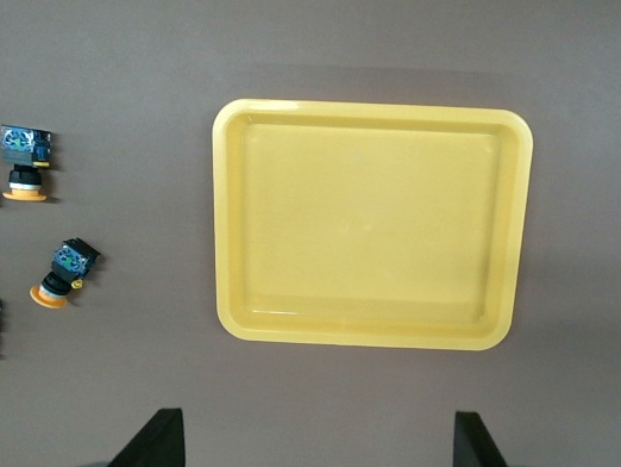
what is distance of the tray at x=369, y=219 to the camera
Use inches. 20.6in
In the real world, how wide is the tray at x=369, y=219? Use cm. 33.5cm
